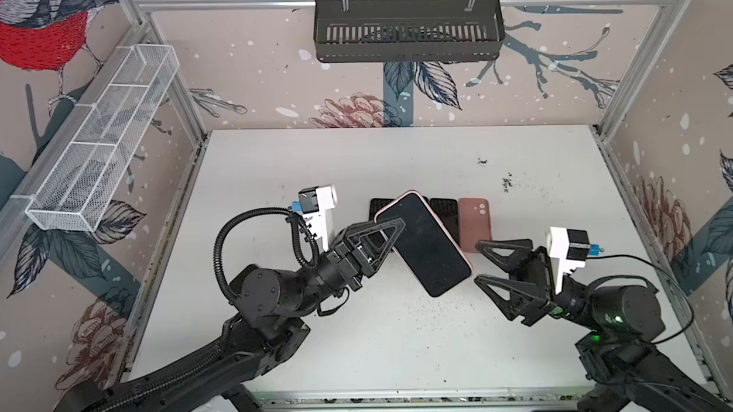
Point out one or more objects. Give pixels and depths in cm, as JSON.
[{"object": "empty pink phone case", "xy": [475, 214], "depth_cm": 106.1}]
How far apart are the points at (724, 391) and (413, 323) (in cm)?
62.1
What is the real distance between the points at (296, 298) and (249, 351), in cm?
8.9
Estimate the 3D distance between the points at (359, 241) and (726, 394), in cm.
83.0
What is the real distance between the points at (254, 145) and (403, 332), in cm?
68.4
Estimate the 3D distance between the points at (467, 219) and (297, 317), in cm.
55.4
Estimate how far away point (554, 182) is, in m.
1.12
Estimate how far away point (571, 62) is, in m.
1.13
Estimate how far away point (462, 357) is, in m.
0.84
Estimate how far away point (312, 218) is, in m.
0.59
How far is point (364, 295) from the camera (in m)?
0.92
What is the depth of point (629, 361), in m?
0.57
